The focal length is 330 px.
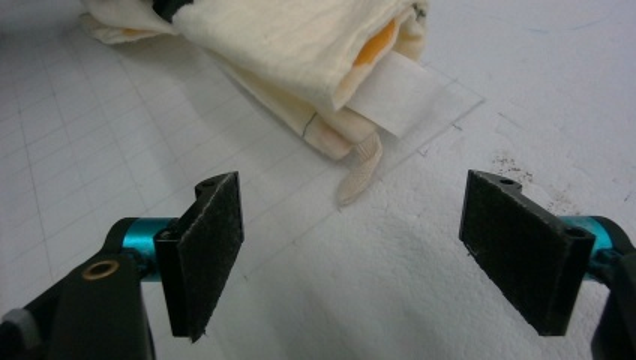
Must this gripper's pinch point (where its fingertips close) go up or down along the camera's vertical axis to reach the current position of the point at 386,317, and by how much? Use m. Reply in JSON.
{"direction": "down", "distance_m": 0.042}

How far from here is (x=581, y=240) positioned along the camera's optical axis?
6.3cm

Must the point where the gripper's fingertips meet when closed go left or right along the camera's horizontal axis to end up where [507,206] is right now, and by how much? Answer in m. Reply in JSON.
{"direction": "right", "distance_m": 0.038}

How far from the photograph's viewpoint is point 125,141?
185 mm

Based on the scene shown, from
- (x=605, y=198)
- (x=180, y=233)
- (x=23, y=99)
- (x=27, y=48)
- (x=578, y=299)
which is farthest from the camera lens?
(x=27, y=48)

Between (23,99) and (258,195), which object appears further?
(23,99)

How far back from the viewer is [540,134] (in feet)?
0.483

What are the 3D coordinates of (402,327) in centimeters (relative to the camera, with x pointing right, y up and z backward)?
(3.0, -5.1, -11.3)

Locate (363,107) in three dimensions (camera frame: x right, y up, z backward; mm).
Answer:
(20, 32, -143)

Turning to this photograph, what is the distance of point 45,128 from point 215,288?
0.200 m

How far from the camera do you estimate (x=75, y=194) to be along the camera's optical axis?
169 mm

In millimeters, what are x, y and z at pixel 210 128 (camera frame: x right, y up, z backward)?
(-59, 28, -181)

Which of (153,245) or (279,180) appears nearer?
(153,245)

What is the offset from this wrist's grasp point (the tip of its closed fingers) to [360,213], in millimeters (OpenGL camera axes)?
(10, -8, -27)

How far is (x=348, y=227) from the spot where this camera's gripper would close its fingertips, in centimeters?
2.8

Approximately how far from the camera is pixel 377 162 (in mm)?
152

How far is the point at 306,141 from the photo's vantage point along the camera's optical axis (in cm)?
16.5

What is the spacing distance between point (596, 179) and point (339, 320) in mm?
118

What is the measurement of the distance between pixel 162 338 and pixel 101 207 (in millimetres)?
78

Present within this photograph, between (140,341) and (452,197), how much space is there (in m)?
0.123

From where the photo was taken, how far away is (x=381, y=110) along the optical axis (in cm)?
14.4

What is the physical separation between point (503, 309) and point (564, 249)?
0.058 m

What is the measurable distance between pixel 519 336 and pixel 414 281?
36 mm

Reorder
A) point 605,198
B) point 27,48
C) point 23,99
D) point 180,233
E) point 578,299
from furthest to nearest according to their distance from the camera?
point 27,48
point 23,99
point 605,198
point 578,299
point 180,233

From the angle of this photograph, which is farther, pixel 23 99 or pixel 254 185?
pixel 23 99

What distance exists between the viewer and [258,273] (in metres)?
0.131

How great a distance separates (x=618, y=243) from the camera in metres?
0.068
